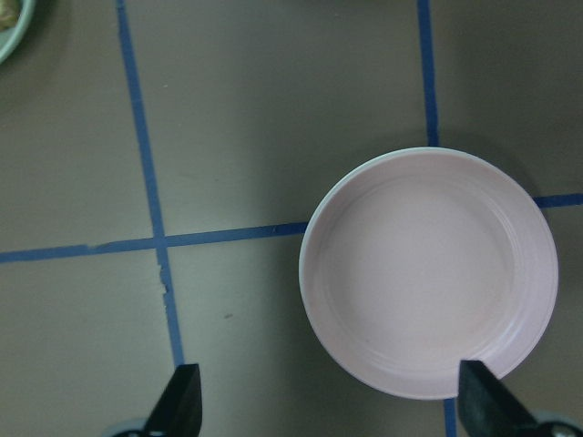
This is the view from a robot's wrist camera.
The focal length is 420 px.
1. Tell me how far the end effector's fingertips are from the light blue plate at pixel x=11, y=36. (Unit: cm) Digits only.
38.4
